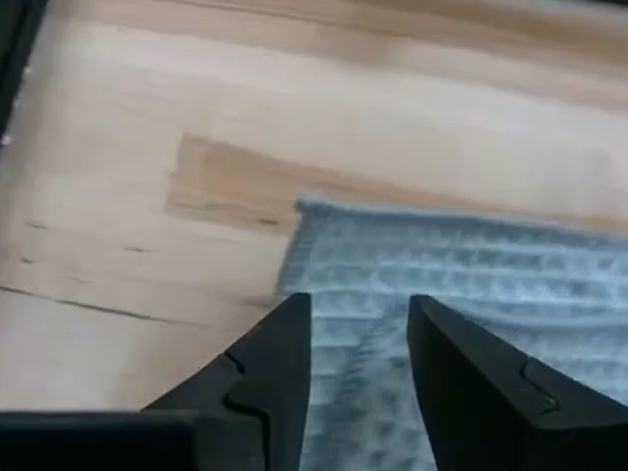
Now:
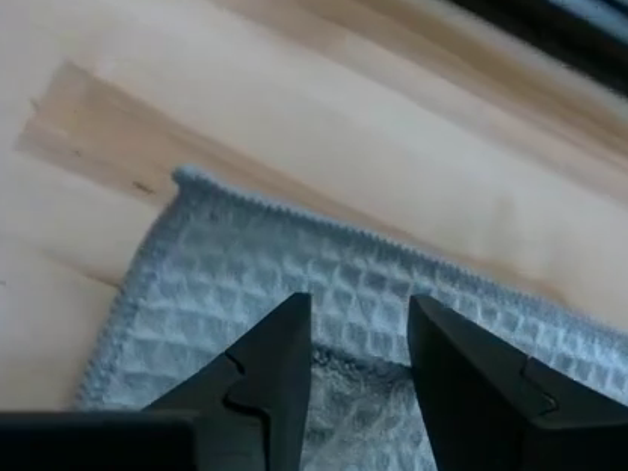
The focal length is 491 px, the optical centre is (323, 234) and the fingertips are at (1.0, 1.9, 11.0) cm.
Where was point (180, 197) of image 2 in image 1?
[304, 222]
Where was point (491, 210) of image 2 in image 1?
[589, 169]
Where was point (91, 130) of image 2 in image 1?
[219, 185]
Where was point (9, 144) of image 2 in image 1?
[158, 211]
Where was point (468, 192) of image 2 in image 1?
[561, 157]
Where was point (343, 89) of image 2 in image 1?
[416, 94]
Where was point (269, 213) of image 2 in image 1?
[380, 219]
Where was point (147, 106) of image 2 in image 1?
[257, 153]
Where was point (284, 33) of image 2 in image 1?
[352, 59]
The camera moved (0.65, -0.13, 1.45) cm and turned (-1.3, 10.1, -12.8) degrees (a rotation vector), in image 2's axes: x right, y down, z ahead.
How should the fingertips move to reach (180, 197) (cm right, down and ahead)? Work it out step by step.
In image 1: (304, 222)
Lens distortion: small
Without the rotation = (304, 222) rotated by (1.3, -10.1, 12.8) degrees = (221, 197)
Disparity in x = 221 - 180 = 41 px
Pixels from centre = 221 - 323 = -102 px
Depth = (focal length * move right - pixels from centre * move ahead) / disparity = (491 * 0.65 - (-102) * 1.45) / 41 = (319.15 - (-147.9)) / 41 = 467.05 / 41 = 11.4 cm
Right of the camera = (x - centre x) * depth / focal length = (180 - 323) * 11.4 / 491 = -3.3 cm
Down from the camera = (y - centre y) * depth / focal length = (197 - 234) * 11.4 / 491 = -0.9 cm
Offset = (right, down, depth) - fingertips = (-3.3, -0.9, 11.4) - (1.0, 1.9, 11.0) = (-4.3, -2.8, 0.4) cm
Between the fingers? no
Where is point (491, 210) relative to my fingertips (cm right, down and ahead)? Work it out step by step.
In image 1: (589, 169)
Lens distortion: small
Without the rotation = (589, 169) rotated by (1.3, -10.1, 12.8) degrees = (495, 210)
Disparity in x = 495 - 491 = 4 px, too small to triangulate
Depth by eye ~ 14.6 cm
Right of the camera = (x - centre x) * depth / focal length = (491 - 323) * 14.6 / 491 = 5.0 cm
Down from the camera = (y - centre y) * depth / focal length = (210 - 234) * 14.6 / 491 = -0.7 cm
Offset = (right, down, depth) - fingertips = (5.0, -0.7, 14.6) - (1.0, 1.9, 11.0) = (4.0, -2.6, 3.6) cm
Between the fingers? no
